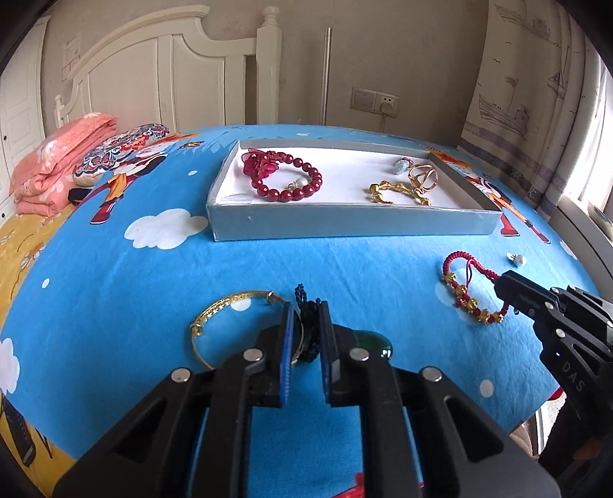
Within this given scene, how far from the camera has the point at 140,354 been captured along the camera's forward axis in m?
0.103

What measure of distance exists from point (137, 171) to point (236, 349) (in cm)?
33.6

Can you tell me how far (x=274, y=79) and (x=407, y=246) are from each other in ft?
2.570

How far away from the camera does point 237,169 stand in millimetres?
264

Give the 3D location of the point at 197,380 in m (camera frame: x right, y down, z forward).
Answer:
(-0.035, 0.042, 0.063)

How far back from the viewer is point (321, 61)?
638 millimetres

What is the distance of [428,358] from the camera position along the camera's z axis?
0.377 ft

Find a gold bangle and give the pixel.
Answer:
(227, 301)

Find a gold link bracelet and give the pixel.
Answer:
[399,192]

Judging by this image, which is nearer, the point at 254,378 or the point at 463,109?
the point at 254,378

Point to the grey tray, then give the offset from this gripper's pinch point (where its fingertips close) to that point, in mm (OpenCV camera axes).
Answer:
(345,226), offset (31, -55, 52)

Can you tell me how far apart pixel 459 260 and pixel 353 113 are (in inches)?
30.65

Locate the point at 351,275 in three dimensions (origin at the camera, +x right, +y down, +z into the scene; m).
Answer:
(0.031, 0.016, 0.161)

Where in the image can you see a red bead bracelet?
[287, 180]

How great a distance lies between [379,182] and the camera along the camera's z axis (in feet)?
0.892

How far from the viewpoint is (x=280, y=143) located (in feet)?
0.955

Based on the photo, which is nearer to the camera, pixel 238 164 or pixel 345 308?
pixel 345 308

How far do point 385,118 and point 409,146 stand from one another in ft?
1.317

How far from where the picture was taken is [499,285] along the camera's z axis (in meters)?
0.129

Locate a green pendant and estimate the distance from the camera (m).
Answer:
(374, 341), 0.117 m

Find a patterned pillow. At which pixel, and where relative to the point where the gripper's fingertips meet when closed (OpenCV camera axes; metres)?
[119, 153], offset (-0.525, -0.312, 0.337)

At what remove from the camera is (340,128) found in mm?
493
